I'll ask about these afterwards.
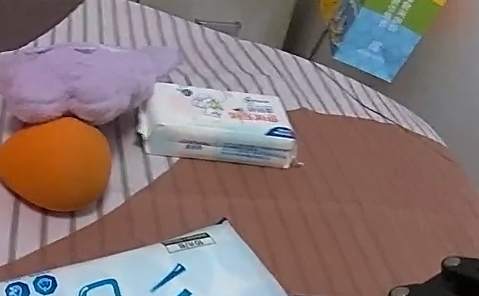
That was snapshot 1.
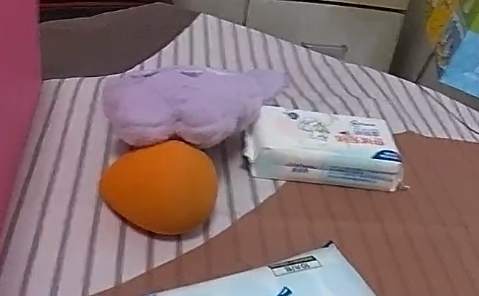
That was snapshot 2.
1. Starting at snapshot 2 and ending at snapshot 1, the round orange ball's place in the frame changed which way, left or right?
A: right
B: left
B
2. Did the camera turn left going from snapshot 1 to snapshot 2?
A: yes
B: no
A
